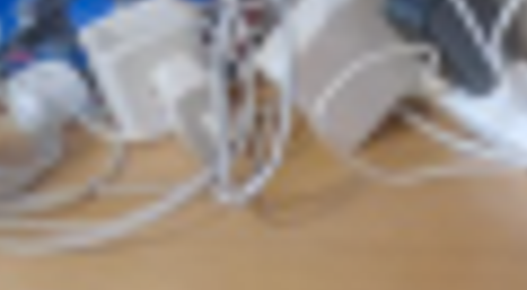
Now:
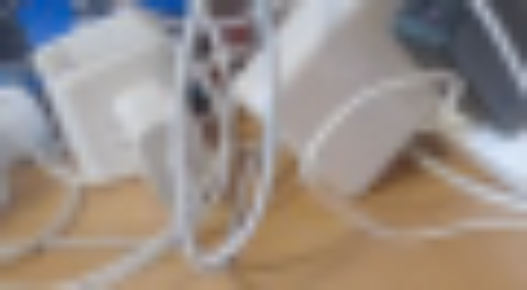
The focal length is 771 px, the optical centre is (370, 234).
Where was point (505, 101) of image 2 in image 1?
[473, 67]
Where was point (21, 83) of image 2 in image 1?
[65, 58]
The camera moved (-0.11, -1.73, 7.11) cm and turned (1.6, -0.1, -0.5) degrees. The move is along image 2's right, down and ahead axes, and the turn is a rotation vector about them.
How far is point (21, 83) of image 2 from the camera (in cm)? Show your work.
Match in image 1: (65, 58)
Lens distortion: too large to triangulate
Depth by eye ≈ 40.0 cm
